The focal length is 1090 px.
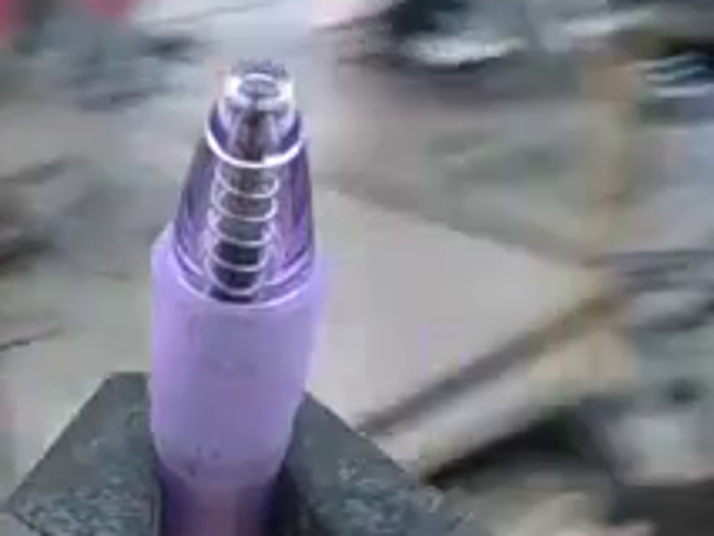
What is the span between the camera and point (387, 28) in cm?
439.9

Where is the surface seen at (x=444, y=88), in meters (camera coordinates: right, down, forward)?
(0.312, -0.696, 4.363)

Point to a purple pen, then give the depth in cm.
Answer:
(216,350), 8.0 cm

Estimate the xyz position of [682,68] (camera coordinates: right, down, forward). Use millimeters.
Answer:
(269, -172, 1009)

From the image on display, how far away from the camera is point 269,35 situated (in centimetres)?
466.0

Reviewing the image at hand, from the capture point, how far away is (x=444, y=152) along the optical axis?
3754mm

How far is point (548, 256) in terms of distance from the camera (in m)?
3.00

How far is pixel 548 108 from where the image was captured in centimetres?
402.7

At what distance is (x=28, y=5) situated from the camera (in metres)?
2.79

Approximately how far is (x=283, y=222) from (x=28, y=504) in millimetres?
27

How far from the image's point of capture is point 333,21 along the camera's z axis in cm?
462.5

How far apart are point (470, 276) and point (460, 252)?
14.6cm

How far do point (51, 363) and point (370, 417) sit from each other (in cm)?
70.6

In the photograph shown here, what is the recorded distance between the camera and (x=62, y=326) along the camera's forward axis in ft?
8.28

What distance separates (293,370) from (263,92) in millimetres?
22
